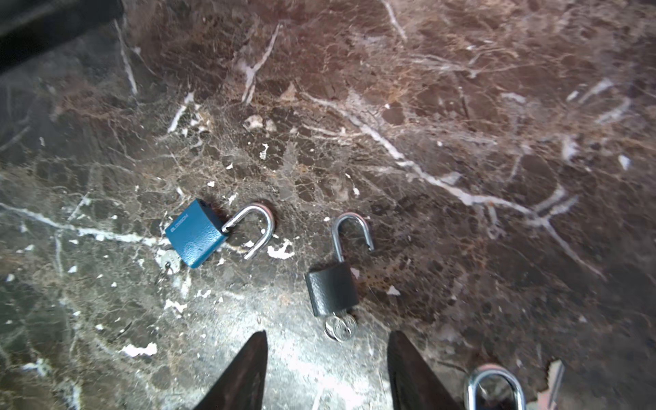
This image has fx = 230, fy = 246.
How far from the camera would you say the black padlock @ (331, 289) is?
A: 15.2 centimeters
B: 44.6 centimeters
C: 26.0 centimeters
A
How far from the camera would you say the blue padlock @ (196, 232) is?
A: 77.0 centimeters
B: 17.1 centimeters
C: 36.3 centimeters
B
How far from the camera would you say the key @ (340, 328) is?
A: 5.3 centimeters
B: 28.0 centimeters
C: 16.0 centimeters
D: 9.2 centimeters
C
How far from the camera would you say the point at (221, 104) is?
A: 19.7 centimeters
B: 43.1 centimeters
A
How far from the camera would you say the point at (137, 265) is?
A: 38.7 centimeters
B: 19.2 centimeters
B
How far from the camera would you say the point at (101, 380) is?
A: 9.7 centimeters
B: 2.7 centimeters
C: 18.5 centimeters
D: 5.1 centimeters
C
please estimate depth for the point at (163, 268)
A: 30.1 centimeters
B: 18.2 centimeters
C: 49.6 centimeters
B
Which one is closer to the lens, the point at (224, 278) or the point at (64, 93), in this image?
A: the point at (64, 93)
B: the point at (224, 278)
B
